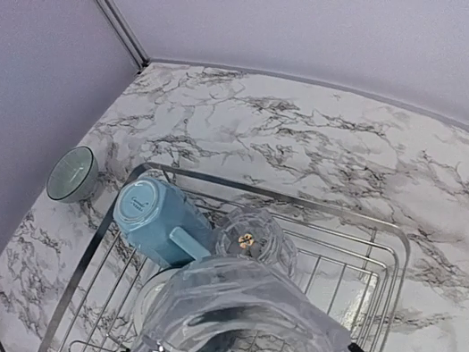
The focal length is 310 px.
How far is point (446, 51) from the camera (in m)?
0.299
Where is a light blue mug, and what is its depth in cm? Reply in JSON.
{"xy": [156, 216], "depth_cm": 28.0}
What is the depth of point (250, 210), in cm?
27.7
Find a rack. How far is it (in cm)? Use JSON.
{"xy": [353, 254], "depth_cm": 33.7}
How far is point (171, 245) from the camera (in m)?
0.302
